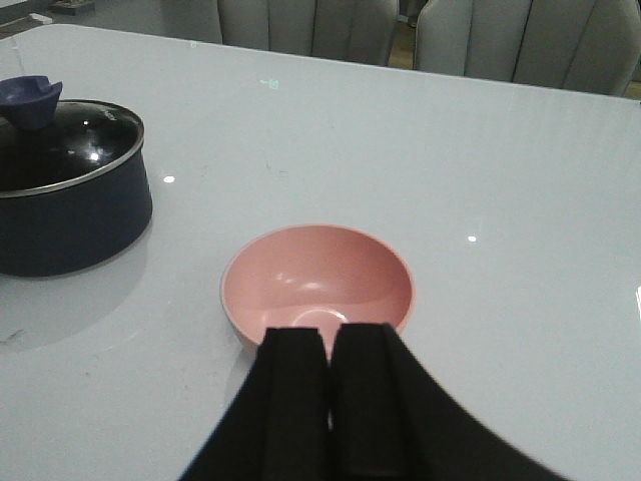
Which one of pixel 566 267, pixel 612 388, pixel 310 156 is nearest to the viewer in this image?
pixel 612 388

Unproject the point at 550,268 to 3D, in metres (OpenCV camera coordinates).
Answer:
(0.211, 0.035, 0.450)

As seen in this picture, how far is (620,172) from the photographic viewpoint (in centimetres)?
59.0

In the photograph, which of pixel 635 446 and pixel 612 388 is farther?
pixel 612 388

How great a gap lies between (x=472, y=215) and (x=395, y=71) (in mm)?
428

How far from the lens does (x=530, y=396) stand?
0.342 meters

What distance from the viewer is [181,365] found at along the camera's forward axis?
356 mm

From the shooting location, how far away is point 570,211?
52.2cm

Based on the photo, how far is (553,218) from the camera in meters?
0.511

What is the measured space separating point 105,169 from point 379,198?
27.4 cm

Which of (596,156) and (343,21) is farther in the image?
(343,21)

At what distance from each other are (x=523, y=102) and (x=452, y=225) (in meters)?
0.364

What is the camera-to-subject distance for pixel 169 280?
425 millimetres

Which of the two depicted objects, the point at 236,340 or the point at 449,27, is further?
the point at 449,27

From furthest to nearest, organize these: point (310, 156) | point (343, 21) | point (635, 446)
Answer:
point (343, 21), point (310, 156), point (635, 446)

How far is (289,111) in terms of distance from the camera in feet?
2.330

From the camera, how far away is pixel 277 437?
7.5cm

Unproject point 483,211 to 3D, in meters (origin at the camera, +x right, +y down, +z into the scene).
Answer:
(0.174, -0.018, 0.518)

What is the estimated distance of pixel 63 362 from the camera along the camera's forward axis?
35.6cm

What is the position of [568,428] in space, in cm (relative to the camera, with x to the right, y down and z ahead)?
(16.3, 13.0, 32.4)

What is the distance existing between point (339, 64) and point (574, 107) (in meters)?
0.386

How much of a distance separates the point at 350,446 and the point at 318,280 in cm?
32.7

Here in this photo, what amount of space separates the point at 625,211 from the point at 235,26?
1095 millimetres
